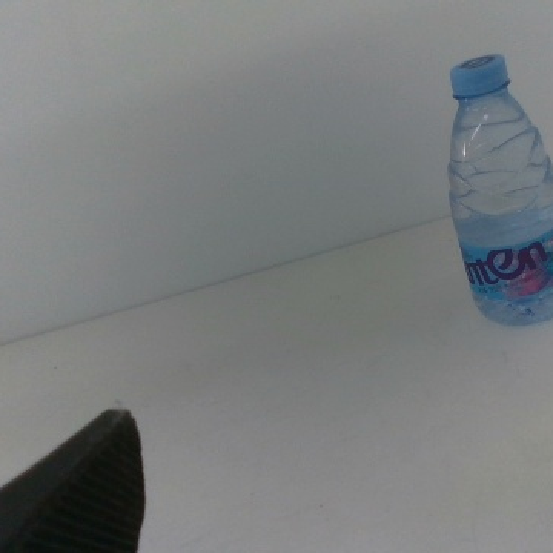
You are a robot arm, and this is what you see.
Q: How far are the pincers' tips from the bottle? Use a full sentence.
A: The separation between the fingertips and the bottle measures 30.9 centimetres.
